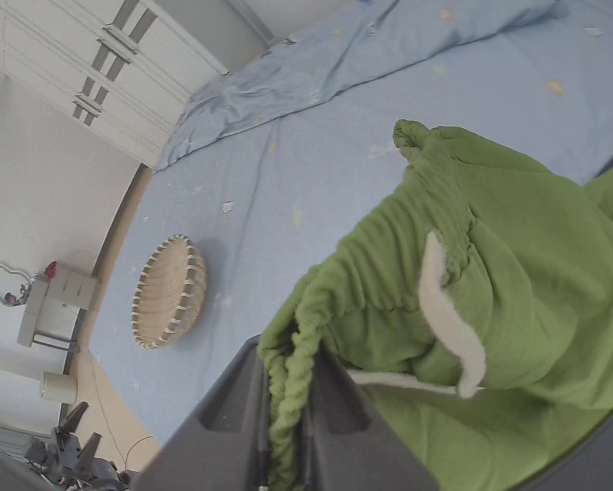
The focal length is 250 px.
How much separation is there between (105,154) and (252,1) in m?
2.650

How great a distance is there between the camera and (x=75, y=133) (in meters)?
2.042

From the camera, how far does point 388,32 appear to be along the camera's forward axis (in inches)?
17.48

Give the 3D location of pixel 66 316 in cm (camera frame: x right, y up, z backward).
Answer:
(-289.4, -100.0, -222.5)

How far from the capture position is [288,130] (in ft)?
1.967

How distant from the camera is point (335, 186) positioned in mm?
451

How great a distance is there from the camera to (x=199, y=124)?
2.783 feet

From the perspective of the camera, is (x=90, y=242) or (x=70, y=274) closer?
(x=70, y=274)

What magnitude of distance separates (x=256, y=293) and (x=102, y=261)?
3.522m

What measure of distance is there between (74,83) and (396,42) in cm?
205.9

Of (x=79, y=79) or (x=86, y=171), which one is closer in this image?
(x=79, y=79)

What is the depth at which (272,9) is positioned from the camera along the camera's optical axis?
1095 millimetres

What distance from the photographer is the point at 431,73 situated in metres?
0.412

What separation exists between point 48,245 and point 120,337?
2.669 m

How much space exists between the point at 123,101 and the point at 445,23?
1.878 metres

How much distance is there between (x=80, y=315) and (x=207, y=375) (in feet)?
11.058

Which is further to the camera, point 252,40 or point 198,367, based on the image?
point 252,40

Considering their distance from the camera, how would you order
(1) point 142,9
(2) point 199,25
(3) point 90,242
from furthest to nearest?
(3) point 90,242
(2) point 199,25
(1) point 142,9

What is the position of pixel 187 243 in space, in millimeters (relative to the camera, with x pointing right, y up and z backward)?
(-268, -1, -525)

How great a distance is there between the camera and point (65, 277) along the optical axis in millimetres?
2055

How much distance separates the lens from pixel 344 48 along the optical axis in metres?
0.507

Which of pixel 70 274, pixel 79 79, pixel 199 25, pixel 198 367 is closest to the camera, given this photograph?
pixel 198 367

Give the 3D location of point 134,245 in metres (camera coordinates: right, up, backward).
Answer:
(-0.737, -0.019, -0.927)
